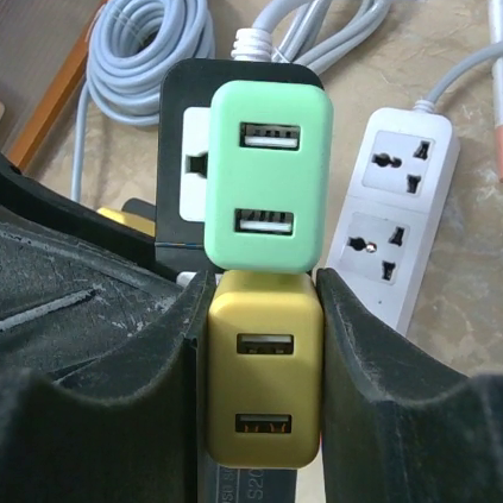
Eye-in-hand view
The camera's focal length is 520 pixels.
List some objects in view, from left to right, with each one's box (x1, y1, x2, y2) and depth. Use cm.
- black power strip: [155, 58, 322, 275], 15.5 cm
- green USB charger: [203, 81, 333, 273], 11.0 cm
- white power strip: [326, 108, 459, 335], 28.5 cm

